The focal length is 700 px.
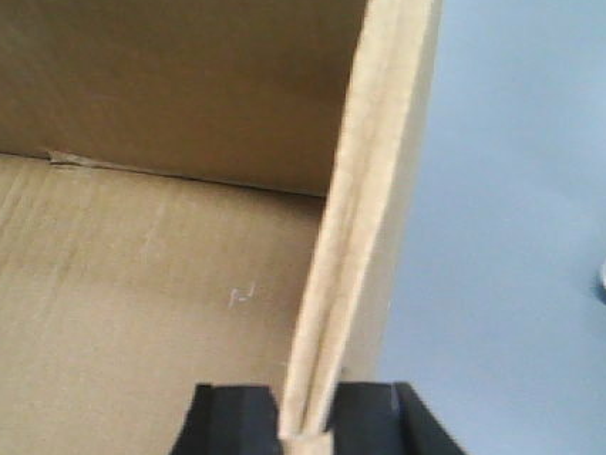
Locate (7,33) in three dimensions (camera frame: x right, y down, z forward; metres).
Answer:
(-0.112, -0.074, 0.270)

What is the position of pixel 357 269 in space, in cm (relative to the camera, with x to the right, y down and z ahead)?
(0.8, 0.6, 10.1)

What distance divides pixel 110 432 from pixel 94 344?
0.041 metres

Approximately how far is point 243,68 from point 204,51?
16 mm

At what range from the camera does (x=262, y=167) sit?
1.046ft

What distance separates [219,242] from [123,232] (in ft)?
0.158

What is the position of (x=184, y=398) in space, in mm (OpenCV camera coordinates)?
(-51, 74, 300)

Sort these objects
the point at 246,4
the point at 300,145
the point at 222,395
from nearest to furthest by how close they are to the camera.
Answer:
the point at 222,395 → the point at 246,4 → the point at 300,145

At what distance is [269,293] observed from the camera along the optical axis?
318 mm

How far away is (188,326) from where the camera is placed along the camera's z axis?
0.314m

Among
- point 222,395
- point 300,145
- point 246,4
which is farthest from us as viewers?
point 300,145

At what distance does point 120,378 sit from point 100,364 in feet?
0.038

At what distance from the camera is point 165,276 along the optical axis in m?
0.326

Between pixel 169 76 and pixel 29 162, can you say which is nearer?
pixel 169 76

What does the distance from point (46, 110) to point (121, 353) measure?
0.113 meters

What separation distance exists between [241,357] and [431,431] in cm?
21.8

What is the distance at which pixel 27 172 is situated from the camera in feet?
1.167

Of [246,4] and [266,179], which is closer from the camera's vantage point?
[246,4]

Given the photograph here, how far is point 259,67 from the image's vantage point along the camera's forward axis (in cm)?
26.1

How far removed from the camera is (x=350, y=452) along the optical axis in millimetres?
91

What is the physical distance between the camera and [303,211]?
337mm

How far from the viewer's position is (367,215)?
10.3 cm

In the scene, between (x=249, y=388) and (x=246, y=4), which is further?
(x=246, y=4)
